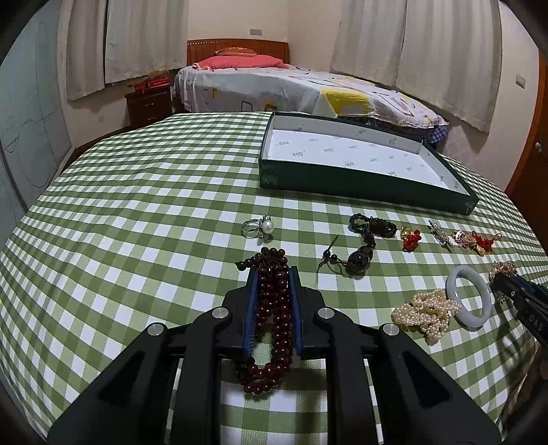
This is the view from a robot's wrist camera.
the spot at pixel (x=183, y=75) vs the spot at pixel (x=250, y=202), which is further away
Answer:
the spot at pixel (x=183, y=75)
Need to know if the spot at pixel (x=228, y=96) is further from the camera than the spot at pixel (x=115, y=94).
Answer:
No
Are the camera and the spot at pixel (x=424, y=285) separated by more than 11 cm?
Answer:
Yes
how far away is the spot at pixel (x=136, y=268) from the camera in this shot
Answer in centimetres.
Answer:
That's 14 cm.
